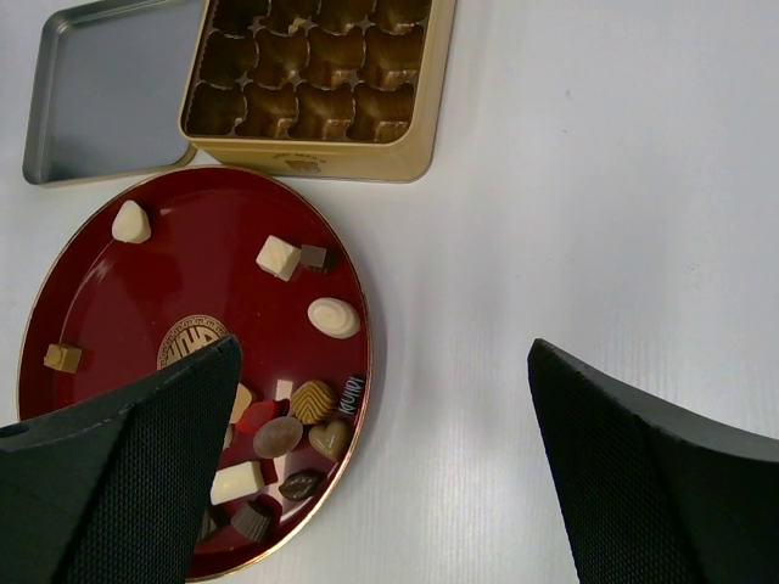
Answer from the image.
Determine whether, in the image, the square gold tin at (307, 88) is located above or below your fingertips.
The square gold tin at (307, 88) appears above the fingertips in the image.
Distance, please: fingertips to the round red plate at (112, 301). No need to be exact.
The gap is 343mm.
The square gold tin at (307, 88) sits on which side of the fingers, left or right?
That's left.
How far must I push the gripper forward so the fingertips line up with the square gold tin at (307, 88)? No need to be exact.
About 245mm.
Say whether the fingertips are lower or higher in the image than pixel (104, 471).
The fingertips are higher in the image.
